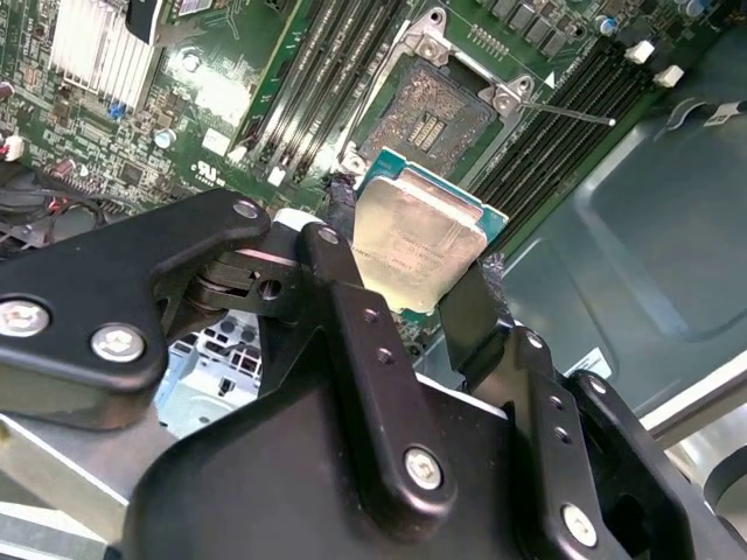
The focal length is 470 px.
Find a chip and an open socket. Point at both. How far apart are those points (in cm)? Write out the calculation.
Chip: at (419, 239), depth ≈ 14.4 cm
Open socket: at (438, 113), depth ≈ 24.2 cm
Difference across the image ≈ 7.7 cm
Depth difference = 24.2 - 14.4 = 9.8 cm
Total distance = √(difference across the image² + depth difference²) = √(7.7² + 9.8²) = 12.5 cm
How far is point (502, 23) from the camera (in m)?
0.219
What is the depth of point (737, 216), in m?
0.172
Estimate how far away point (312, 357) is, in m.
0.088
